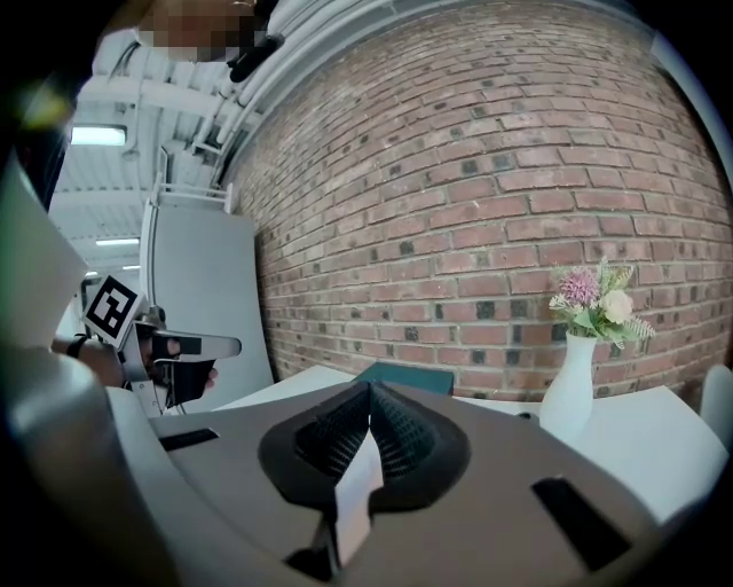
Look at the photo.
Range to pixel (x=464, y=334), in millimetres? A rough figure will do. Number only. 405
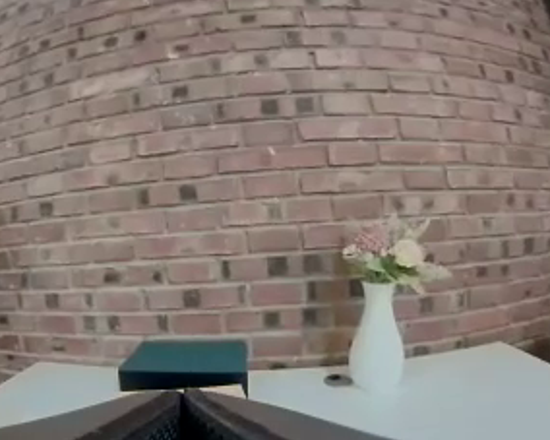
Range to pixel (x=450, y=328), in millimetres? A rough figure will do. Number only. 726
